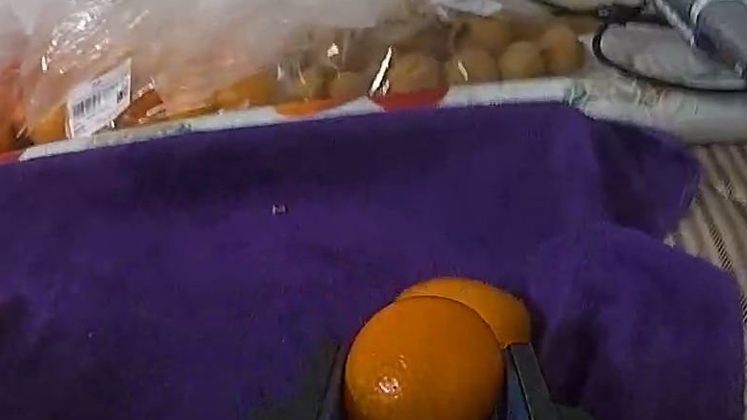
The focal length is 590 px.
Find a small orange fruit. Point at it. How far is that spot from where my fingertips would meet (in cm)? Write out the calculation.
Where the fingertips would meet: pixel (428, 373), depth ≈ 12.9 cm
Small orange fruit: pixel (424, 363), depth ≈ 10.0 cm
Forward = object depth - fingertip depth = 10.0 - 12.9 = -2.9 cm
Right of the fingertips ≈ -0.1 cm
Down from the fingertips ≈ -1.0 cm
Total distance = √(forward² + right² + down²) = √((-2.9)² + (-0.1)² + (-1.0)²) = 3.1 cm
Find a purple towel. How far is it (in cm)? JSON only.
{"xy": [169, 282], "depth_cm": 22.7}
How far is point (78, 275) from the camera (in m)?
0.238
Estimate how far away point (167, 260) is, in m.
0.237
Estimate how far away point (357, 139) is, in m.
0.236
